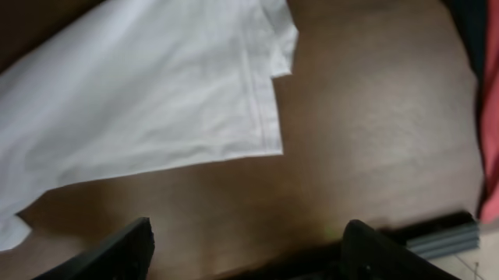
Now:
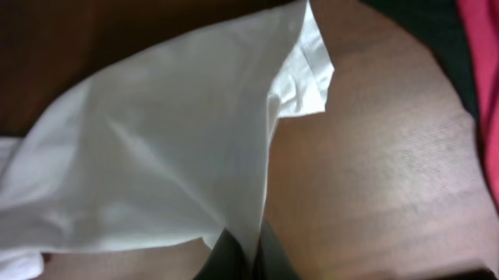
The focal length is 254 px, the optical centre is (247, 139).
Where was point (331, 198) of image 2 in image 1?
[341, 155]
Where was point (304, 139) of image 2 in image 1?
[321, 99]
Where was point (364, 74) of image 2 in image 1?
[383, 34]
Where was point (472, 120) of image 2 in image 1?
[476, 80]
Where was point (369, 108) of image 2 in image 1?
[385, 69]
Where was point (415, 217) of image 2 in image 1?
[414, 170]
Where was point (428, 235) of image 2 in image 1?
[423, 185]
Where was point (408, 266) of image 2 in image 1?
[403, 213]
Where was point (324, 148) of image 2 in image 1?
[339, 107]
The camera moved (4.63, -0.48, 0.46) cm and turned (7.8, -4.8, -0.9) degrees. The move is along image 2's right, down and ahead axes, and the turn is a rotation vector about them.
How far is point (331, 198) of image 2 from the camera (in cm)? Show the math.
In image 1: (341, 155)
Lens distortion: small
Without the rotation = (341, 155) rotated by (-7.8, 4.8, 0.9) degrees = (368, 193)
Disparity in x = 368 - 331 = 37 px
Pixels from centre = 368 - 247 = 121 px
Depth = (focal length × move right - pixels from centre × move ahead) / disparity = (254 × 4.63 - 121 × 0.46) / 37 = (1176.02 - 55.66) / 37 = 1120.36 / 37 = 30.3 cm
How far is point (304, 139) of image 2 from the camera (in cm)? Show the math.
In image 1: (321, 99)
Lens distortion: small
Without the rotation = (321, 99) rotated by (-7.8, 4.8, 0.9) degrees = (344, 135)
Disparity in x = 344 - 304 = 40 px
Pixels from centre = 344 - 247 = 97 px
Depth = (focal length × move right - pixels from centre × move ahead) / disparity = (254 × 4.63 - 97 × 0.46) / 40 = (1176.02 - 44.62) / 40 = 1131.4 / 40 = 28.3 cm
